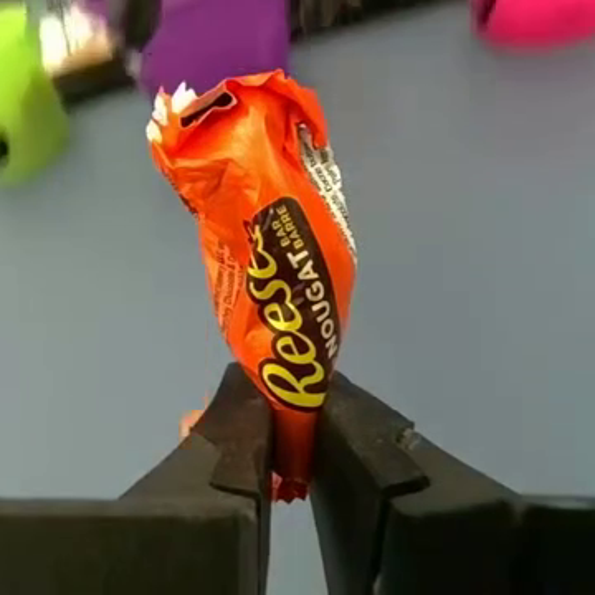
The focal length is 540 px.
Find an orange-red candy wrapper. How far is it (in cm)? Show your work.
Pixel: (240, 147)
Edges: (214, 301), (354, 250)
Size in the image = sqrt((354 - 214)^2 + (301 - 250)^2) = 149 px
Actual size ≈ 2.4 cm
Distance = focal length * actual size / size in the image = 540 * 2.4 / 149 = 8.7 cm
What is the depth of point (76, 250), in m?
0.422
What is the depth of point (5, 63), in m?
0.466
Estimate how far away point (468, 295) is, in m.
0.288
